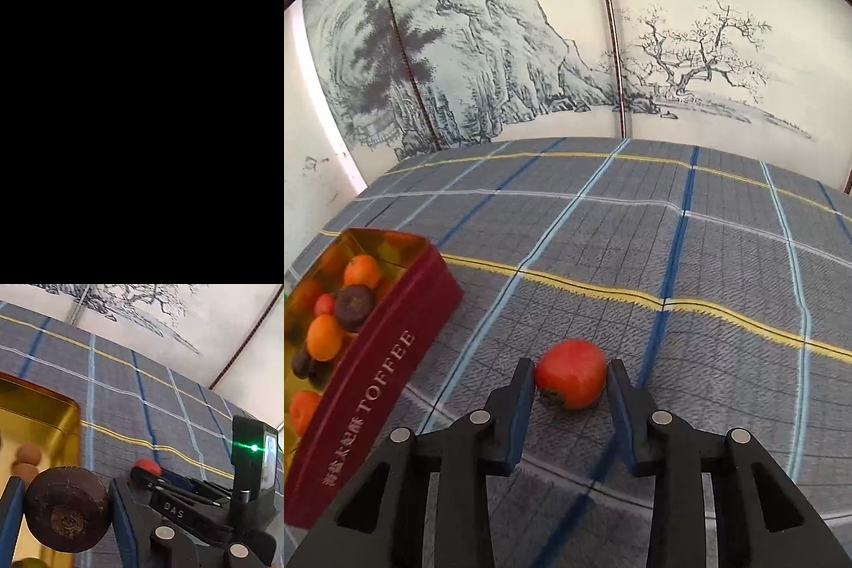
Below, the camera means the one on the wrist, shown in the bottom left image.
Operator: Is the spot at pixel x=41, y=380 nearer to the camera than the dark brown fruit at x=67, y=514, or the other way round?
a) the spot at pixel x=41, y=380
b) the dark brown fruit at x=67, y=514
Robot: b
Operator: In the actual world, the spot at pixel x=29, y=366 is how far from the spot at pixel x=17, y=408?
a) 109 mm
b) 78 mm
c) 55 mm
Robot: a
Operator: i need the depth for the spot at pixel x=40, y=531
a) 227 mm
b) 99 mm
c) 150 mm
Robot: b
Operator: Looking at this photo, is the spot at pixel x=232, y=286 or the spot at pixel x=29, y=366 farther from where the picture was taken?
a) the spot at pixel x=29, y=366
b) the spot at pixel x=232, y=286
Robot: b
